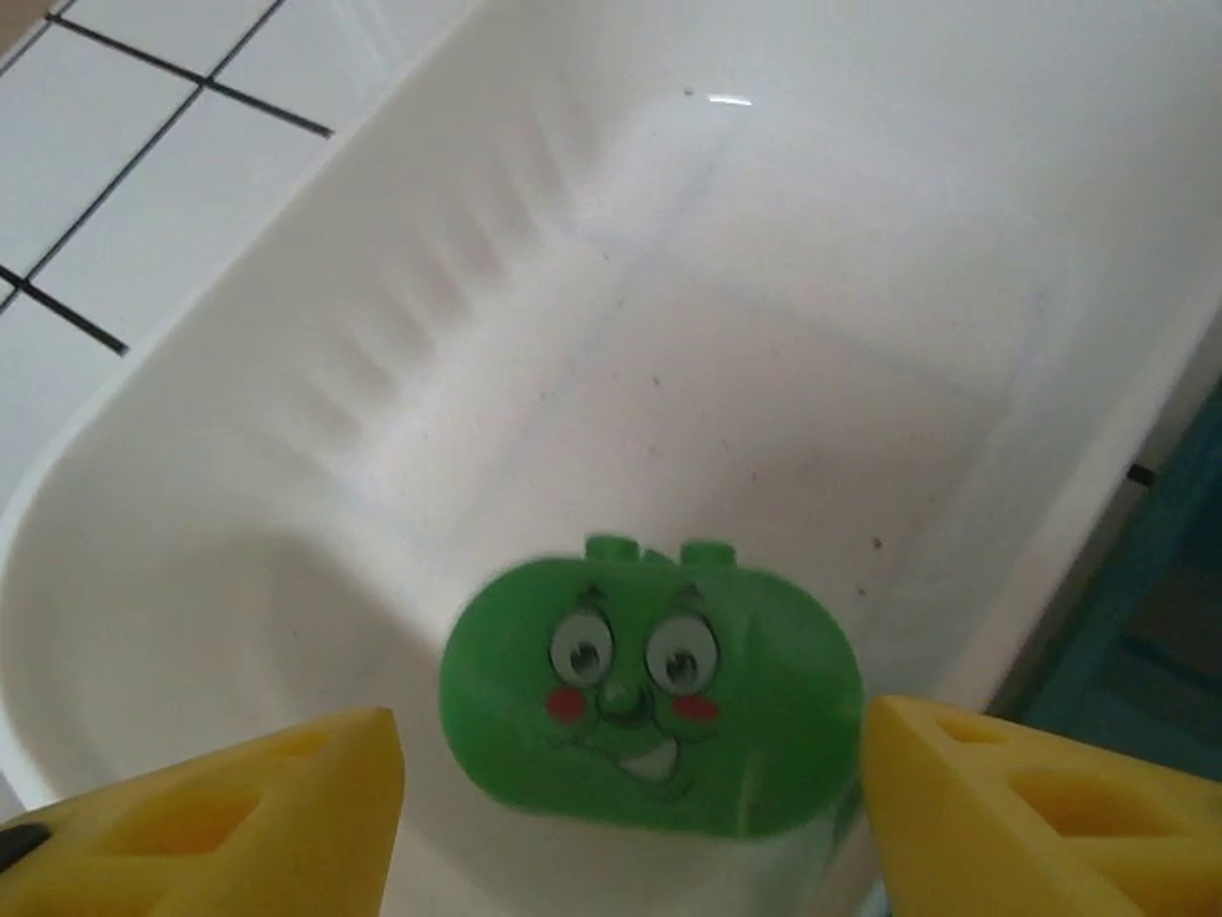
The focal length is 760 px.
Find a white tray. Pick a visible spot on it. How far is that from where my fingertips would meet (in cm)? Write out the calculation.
Where the fingertips would meet: at (627, 745), depth ≈ 9.3 cm
White tray: at (802, 287), depth ≈ 20.3 cm
Forward = object depth - fingertip depth = 20.3 - 9.3 = 11.0 cm
Right of the fingertips ≈ 5.0 cm
Down from the fingertips ≈ -8.3 cm
Straight-line distance = √(forward² + right² + down²) = √(11.0² + 5.0² + (-8.3)²) = 14.7 cm
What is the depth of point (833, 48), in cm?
19.3
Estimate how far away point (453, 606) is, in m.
0.189
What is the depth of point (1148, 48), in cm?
14.4
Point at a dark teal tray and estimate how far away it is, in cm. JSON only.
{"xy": [1146, 633], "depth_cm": 15.6}
